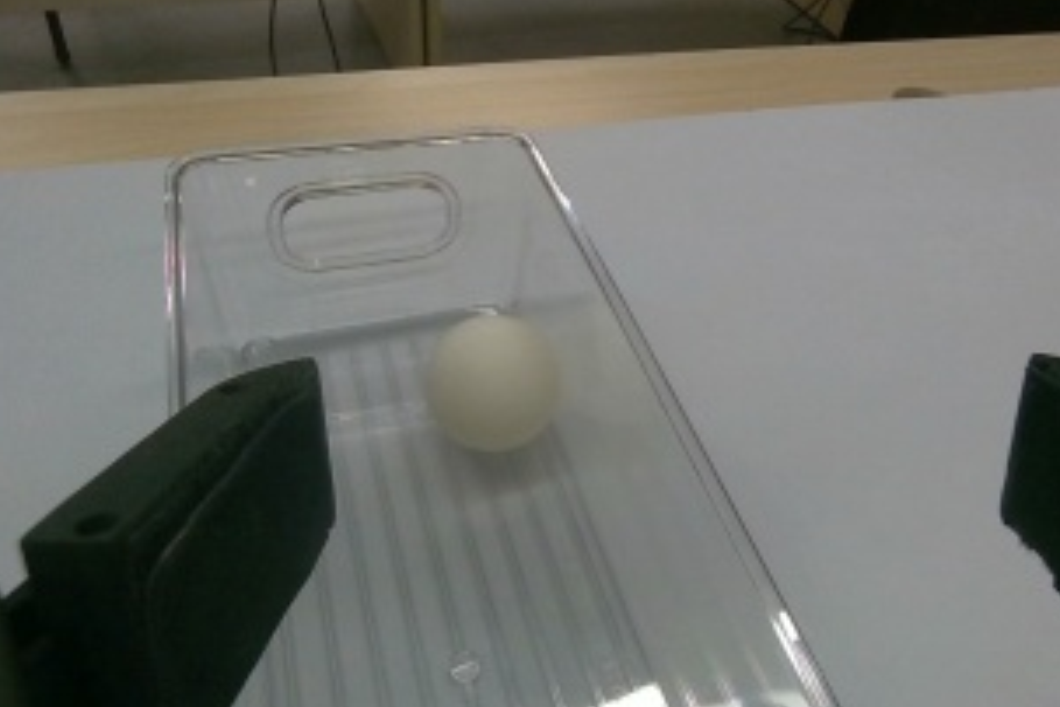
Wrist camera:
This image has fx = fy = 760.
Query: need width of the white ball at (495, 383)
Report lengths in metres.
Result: 0.038 metres
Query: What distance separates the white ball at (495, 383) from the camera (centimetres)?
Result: 22.0 centimetres
